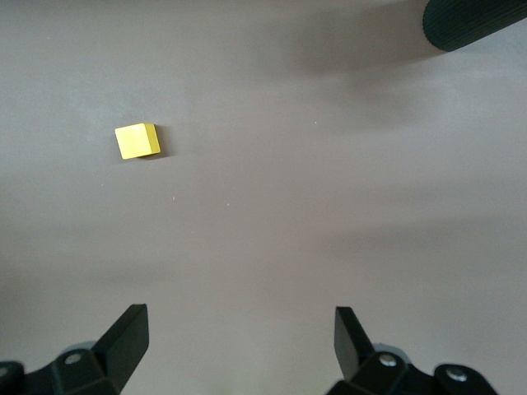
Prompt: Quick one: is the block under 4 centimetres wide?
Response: nope

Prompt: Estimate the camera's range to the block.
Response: I'd say 50.6 centimetres.

